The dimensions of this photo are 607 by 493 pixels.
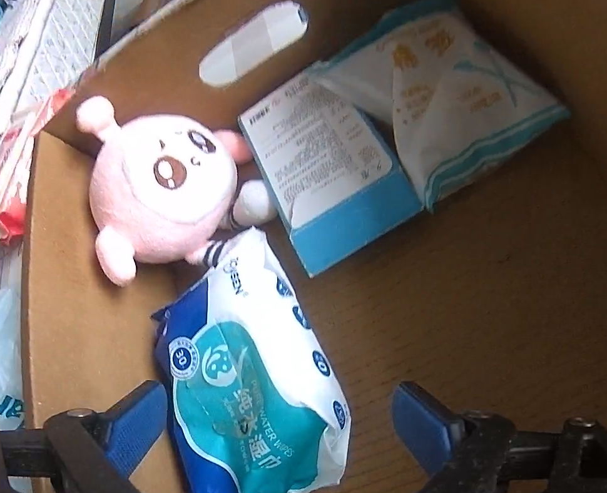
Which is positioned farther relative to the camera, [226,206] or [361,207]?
[226,206]

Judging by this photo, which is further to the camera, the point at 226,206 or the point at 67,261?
the point at 226,206

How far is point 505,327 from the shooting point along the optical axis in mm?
200

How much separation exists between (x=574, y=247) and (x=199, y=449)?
20.3 centimetres

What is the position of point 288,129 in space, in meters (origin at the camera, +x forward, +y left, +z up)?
(0.281, 0.009, 0.072)

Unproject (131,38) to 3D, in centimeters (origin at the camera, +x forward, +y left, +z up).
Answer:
(24.8, 10.1, 12.7)

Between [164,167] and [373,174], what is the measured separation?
112 mm

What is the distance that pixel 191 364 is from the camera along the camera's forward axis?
21.6 cm

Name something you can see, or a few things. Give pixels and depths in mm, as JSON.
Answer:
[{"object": "pink plush toy", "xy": [159, 193], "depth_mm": 244}, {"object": "brown cardboard box", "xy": [553, 274], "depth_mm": 196}]

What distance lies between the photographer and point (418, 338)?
0.220 metres

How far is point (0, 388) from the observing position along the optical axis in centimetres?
21.4

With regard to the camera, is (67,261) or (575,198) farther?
(67,261)

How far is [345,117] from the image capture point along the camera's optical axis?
263mm

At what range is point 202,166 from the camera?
0.852 ft

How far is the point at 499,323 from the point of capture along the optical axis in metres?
0.203

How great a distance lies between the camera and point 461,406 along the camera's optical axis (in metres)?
0.197

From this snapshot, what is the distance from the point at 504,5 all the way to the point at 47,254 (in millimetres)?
274

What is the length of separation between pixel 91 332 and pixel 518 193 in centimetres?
22.9
